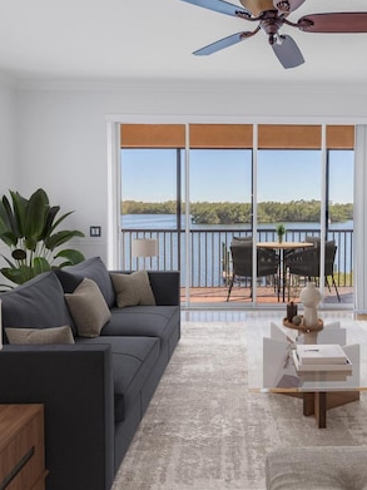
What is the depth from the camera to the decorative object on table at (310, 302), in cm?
329.2
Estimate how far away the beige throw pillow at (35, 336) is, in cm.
232.2
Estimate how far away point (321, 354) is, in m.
2.74
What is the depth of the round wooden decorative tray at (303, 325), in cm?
336.5
